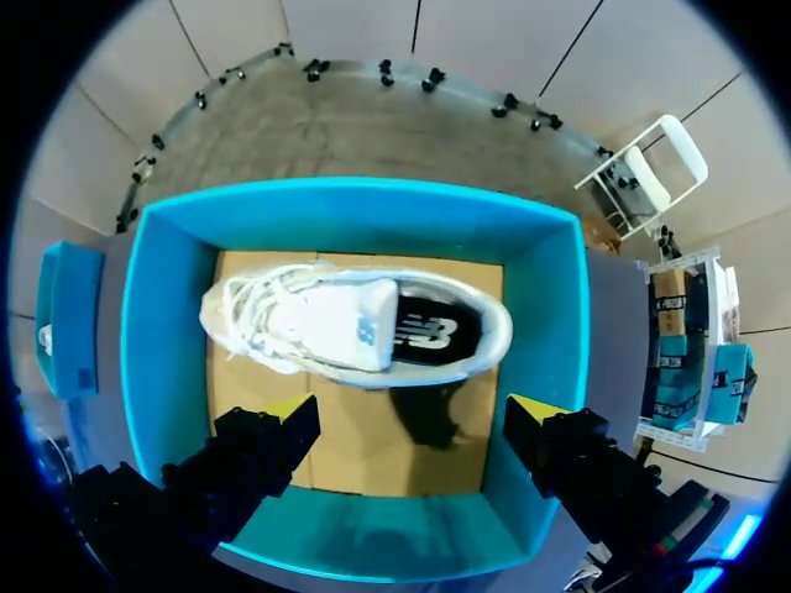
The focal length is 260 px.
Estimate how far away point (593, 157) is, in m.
1.328
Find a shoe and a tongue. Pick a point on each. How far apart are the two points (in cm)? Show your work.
Shoe: pixel (372, 328), depth ≈ 16.8 cm
Tongue: pixel (347, 320), depth ≈ 17.4 cm
Difference in the image plane ≈ 1.9 cm
Depth difference = 17.4 − 16.8 = 0.6 cm
Total distance = √(difference in the image plane² + depth difference²) = √(1.9² + 0.6²) = 2.0 cm
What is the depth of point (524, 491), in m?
0.175
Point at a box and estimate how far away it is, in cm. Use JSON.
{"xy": [418, 227], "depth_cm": 20.6}
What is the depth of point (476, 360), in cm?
16.8
